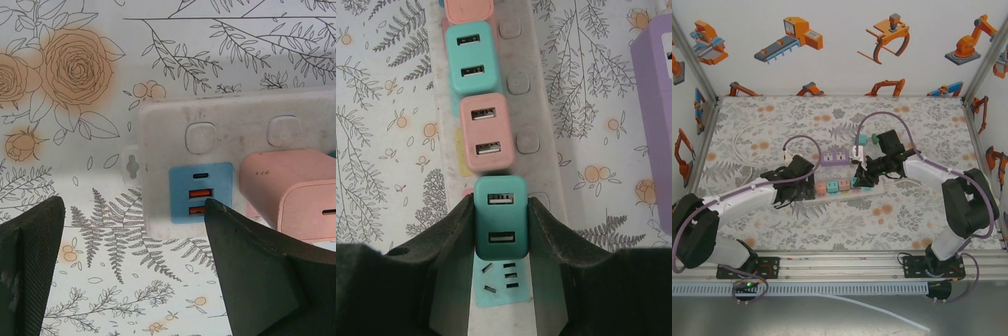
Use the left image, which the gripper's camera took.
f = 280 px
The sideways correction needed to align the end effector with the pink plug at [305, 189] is seven centimetres to the right.
